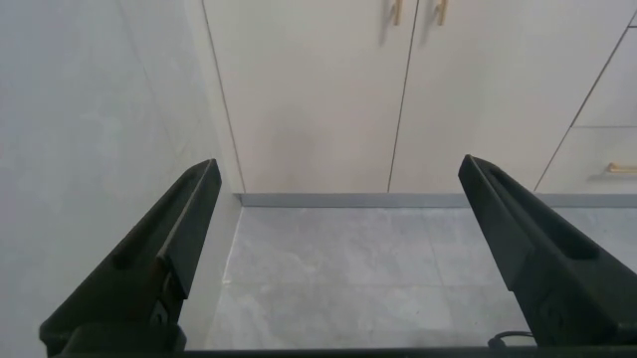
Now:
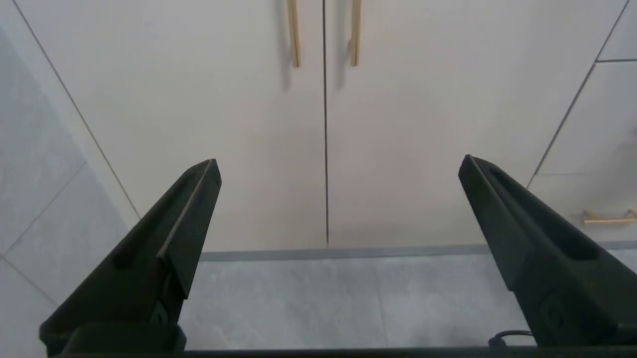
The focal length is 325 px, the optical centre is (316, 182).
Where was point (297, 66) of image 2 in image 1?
[395, 24]
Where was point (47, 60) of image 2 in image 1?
[207, 15]
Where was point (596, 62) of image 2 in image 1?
[628, 27]
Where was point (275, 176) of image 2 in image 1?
[359, 120]
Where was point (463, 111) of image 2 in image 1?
[517, 67]
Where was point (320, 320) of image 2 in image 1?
[381, 253]
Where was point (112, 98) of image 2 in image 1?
[247, 48]
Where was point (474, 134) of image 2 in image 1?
[523, 88]
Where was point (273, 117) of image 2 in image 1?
[368, 68]
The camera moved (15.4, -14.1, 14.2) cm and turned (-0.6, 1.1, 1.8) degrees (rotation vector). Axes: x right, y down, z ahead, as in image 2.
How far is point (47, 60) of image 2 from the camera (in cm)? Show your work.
Same point in image 1: (207, 15)
Lens distortion: small
With the camera's turn undone = (207, 15) rotated by (0.6, -1.1, -1.8) degrees = (194, 13)
Disparity in x = 194 - 47 = 147 px
Pixels from centre = 194 - 316 = -122 px
Depth = (focal length * move right - pixels from centre * move ahead) / disparity = (325 * 15.4 - (-122) * 14.2) / 147 = (5005 - (-1732.4)) / 147 = 6737.4 / 147 = 45.8 cm
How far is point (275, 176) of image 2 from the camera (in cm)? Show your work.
Same point in image 1: (359, 120)
Lens distortion: small
With the camera's turn undone = (359, 120) rotated by (0.6, -1.1, -1.8) degrees = (351, 115)
Disparity in x = 351 - 275 = 76 px
Pixels from centre = 351 - 316 = 35 px
Depth = (focal length * move right - pixels from centre * move ahead) / disparity = (325 * 15.4 - 35 * 14.2) / 76 = (5005 - 497) / 76 = 4508 / 76 = 59.3 cm
